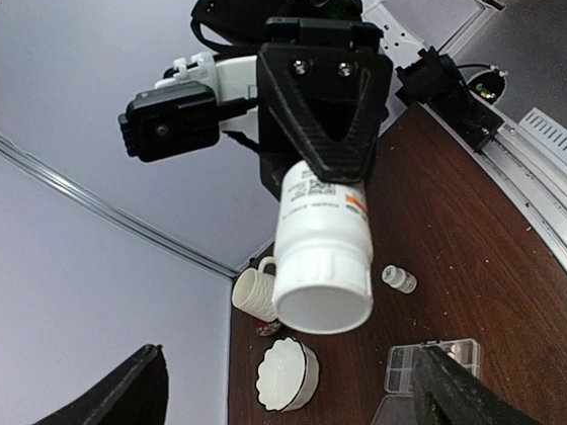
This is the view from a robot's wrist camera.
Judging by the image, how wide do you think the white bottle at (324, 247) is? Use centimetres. 3.1 centimetres.
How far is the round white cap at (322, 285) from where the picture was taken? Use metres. 0.088 metres.
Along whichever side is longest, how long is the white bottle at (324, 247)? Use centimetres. 4.9 centimetres.
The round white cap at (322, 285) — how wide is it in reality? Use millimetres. 28 millimetres.
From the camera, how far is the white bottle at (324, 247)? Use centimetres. 9.5 centimetres.
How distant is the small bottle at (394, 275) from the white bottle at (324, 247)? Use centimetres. 38.6 centimetres.
